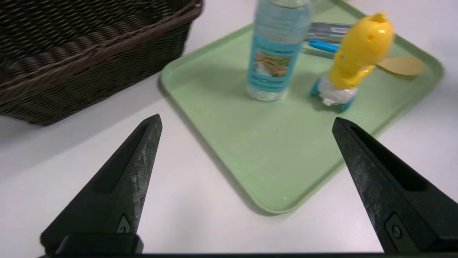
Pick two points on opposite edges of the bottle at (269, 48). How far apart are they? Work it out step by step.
Real size ≈ 5.5 cm
Endpoints: (252, 46), (300, 52)
Size in pixels = √((300 − 252)² + (52 − 46)²) = 48 px
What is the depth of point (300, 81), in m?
0.350
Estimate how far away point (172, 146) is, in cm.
29.6
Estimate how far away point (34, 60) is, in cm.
34.7
